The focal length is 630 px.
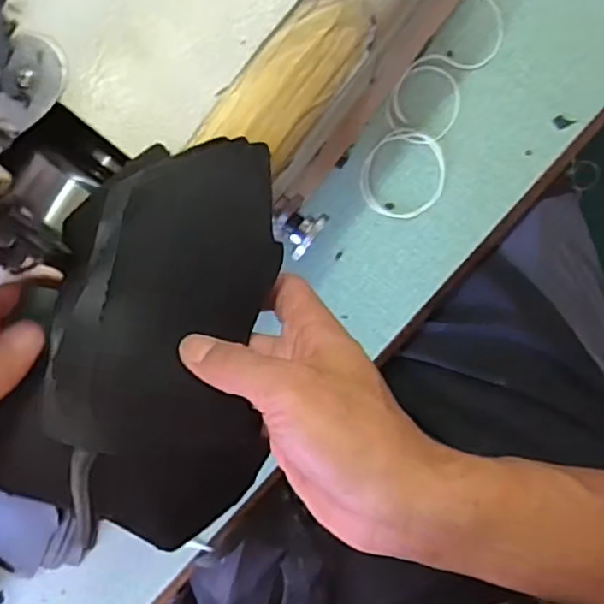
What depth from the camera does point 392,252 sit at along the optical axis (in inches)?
17.72

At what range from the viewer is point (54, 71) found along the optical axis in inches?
11.62

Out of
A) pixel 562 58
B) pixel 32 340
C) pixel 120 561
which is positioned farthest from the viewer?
pixel 120 561

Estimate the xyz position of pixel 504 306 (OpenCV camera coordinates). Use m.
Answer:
(0.151, 0.004, 0.476)

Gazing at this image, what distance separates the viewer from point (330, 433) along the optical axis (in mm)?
241

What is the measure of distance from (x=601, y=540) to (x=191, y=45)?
27.6 cm

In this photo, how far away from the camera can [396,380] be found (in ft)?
1.663

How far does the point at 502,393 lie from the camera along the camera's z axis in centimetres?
44.1

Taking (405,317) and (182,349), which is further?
(405,317)

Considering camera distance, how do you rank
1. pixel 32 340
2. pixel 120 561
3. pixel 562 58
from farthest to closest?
pixel 120 561 > pixel 562 58 > pixel 32 340

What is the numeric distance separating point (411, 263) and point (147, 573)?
314 mm

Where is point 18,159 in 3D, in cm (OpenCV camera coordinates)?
(-14.2, -7.1, 30.8)

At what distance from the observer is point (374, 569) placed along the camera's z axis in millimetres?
401

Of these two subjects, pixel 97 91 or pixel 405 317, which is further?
pixel 405 317

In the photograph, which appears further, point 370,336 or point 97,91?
point 370,336

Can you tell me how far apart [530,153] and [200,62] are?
0.833 ft

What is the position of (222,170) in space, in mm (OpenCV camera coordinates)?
(-37, -61, 292)

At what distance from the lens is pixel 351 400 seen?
25.0cm

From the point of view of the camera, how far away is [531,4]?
43.4 cm

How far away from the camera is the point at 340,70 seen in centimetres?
30.6

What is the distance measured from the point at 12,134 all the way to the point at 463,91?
11.51 inches

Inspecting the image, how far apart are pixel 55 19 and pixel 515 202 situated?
314 mm

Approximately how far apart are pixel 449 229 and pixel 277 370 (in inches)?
9.31
